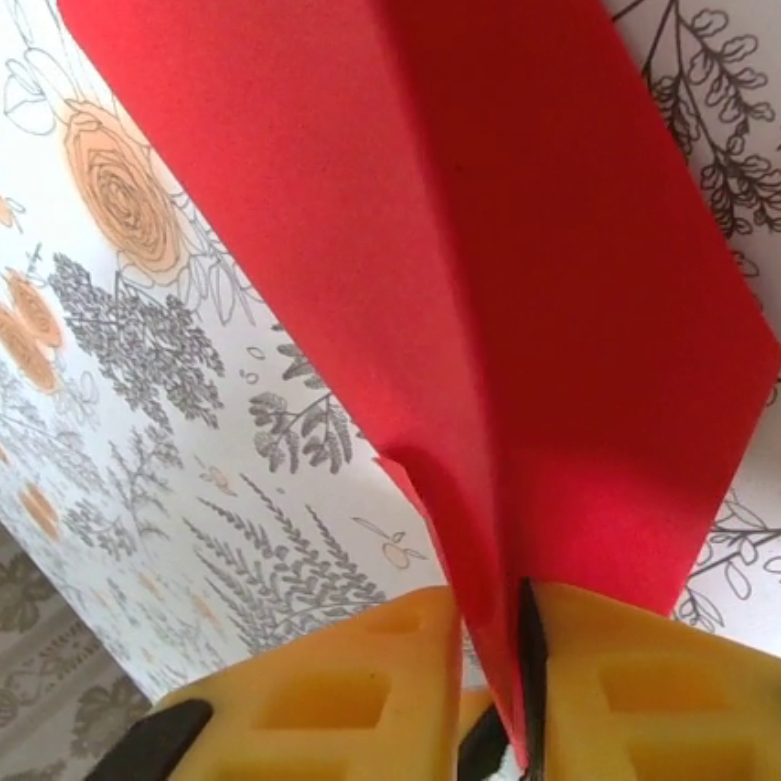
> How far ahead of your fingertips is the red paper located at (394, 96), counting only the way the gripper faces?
Approximately 0.028 m.
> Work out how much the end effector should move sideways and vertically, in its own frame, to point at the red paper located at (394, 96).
Move 0.013 m left and 0.061 m up.
